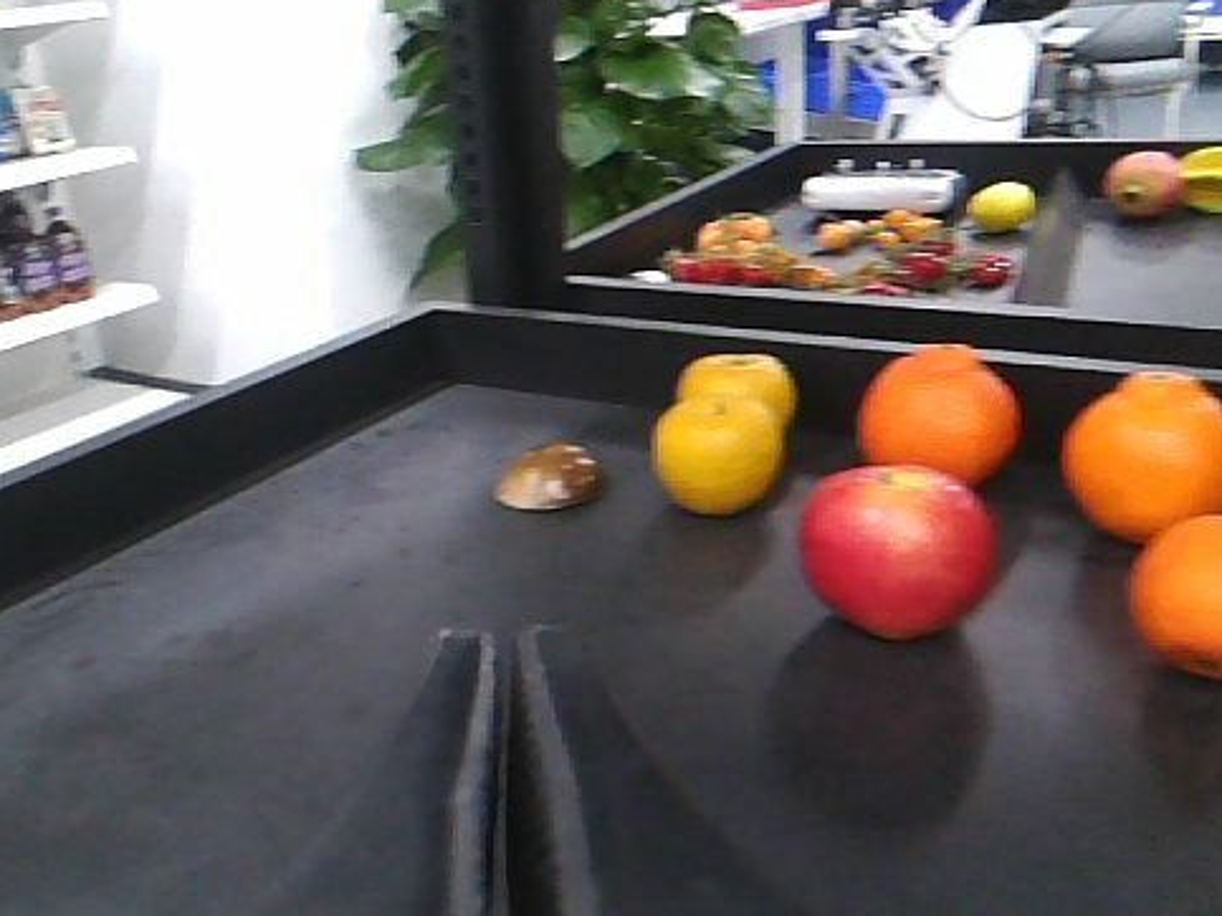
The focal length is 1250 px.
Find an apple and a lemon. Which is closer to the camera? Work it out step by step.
Apple: pixel (896, 540), depth ≈ 62.5 cm
Lemon: pixel (1003, 203), depth ≈ 141.6 cm
Comparison: 62.5 < 141.6
Closer: apple
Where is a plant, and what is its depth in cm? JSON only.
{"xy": [661, 97], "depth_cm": 234.3}
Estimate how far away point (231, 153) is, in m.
2.722
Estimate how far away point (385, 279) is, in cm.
287.7
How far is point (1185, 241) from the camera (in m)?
1.323
